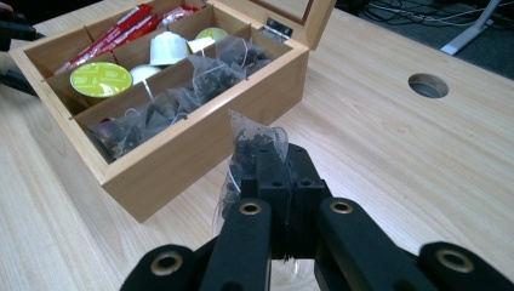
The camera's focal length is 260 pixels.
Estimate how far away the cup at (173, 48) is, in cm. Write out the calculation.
True size ≈ 3.9 cm
Endpoints: (150, 48), (187, 48)
Size in pixels = 187 - 150 = 37 px
Depth = focal length · true size / size in pixels = 260 · 3.9 / 37 = 27.4 cm
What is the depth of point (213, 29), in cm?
32.4
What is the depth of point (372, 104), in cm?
32.6
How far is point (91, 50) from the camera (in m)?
0.311
